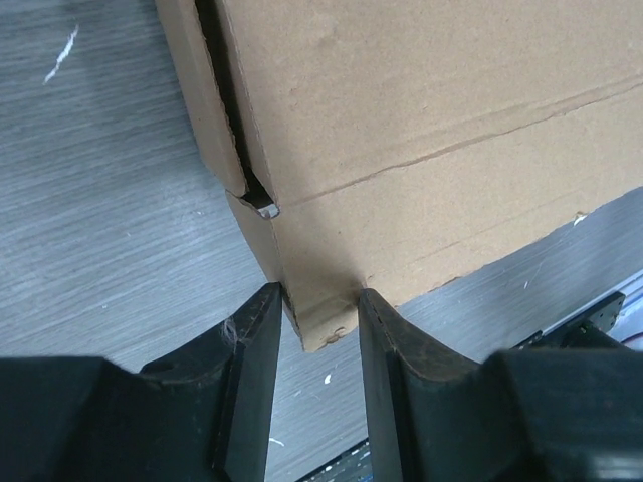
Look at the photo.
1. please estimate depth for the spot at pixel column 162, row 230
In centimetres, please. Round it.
20
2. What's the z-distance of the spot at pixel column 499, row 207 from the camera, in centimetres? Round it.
16
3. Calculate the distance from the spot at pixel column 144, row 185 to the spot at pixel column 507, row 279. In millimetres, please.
338
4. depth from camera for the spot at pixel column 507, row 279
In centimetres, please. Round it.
38
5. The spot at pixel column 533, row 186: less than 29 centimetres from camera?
Yes
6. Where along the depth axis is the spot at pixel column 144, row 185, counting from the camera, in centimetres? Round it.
19
